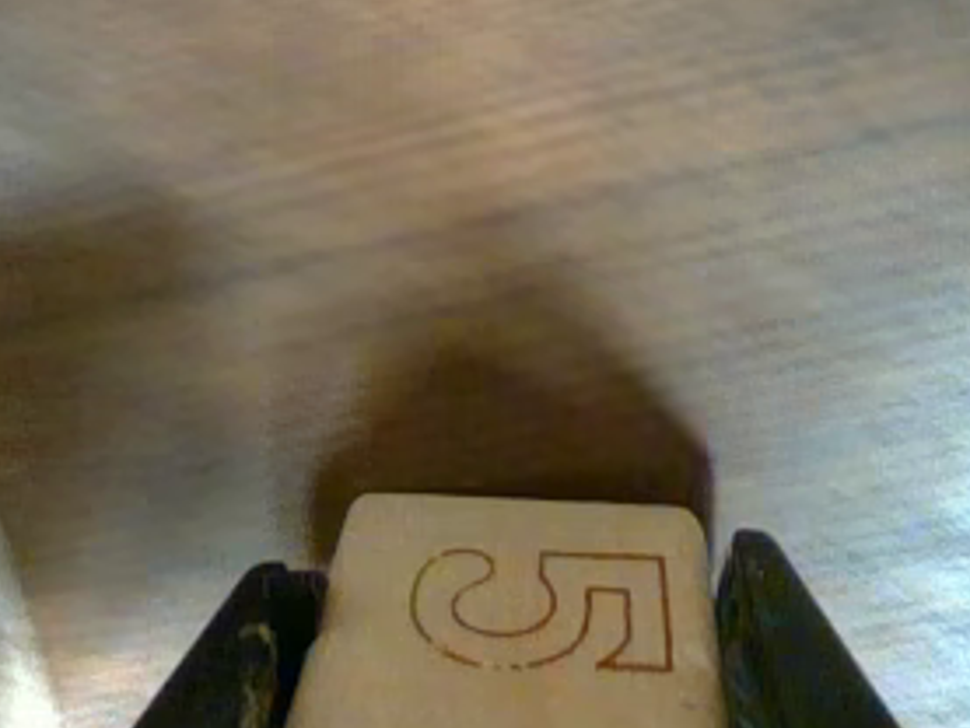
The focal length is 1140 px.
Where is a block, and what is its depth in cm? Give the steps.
Location: (509, 694)
Opposite edges: (306, 672), (716, 672)
Size in pixels = 716 - 306 = 410 px
Physical size ~ 2.7 cm
Depth = focal length * physical size / size in pixels = 1140 * 2.7 / 410 = 7.5 cm
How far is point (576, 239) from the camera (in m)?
0.089
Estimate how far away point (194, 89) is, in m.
0.084
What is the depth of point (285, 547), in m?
0.100
